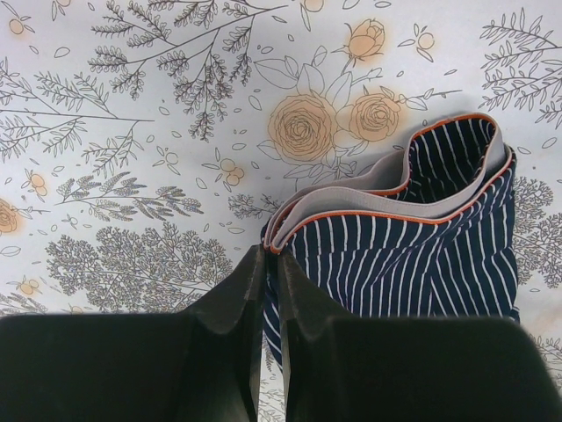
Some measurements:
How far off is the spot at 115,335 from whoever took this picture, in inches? 1.3 inches.
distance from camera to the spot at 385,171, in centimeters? 19.3 centimeters.
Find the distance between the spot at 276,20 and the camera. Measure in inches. 7.1 inches.
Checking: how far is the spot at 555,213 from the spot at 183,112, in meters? 0.225 meters.
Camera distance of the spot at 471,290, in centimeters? 19.8 centimeters.
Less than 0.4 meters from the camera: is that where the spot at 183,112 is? Yep.
